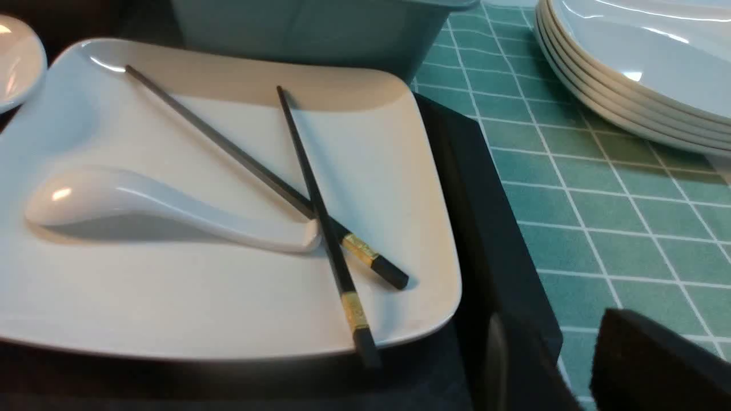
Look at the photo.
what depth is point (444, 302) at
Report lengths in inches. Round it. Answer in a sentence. In camera coordinates, point (444, 302) has a depth of 9 inches.
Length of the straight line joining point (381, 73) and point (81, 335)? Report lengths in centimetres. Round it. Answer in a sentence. The vector from point (381, 73) to point (81, 335) has a length of 26 centimetres.
